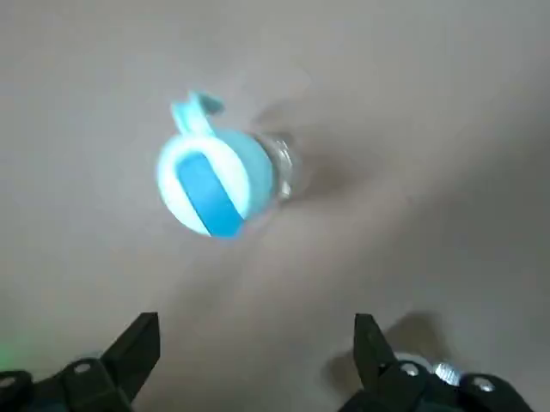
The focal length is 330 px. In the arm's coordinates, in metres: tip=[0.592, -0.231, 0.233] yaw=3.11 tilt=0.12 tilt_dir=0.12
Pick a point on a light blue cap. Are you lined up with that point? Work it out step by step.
Light blue cap: pixel (215, 172)
Where the gripper would land: (296, 225)
Gap right in the picture: about -0.031 m
Gap up in the picture: about 0.067 m
Picture right, in the arm's axes = (cos(yaw), sin(yaw)) = (cos(3.11), sin(3.11)) = (-1.000, 0.032)
Picture up, in the arm's axes = (-sin(yaw), cos(yaw)) = (-0.032, -1.000)
Move = gap right * picture right + gap up * picture up = -0.031 * (-1.000, 0.032) + 0.067 * (-0.032, -1.000) = (0.029, -0.068) m
Goal = tip + move = (0.592, -0.231) + (0.029, -0.068) = (0.621, -0.299) m
Distance to move = sqrt(0.029^2 + (-0.068)^2) = 0.074 m
Lined up (within 0.02 m)? 0.074 >= 0.02, so no
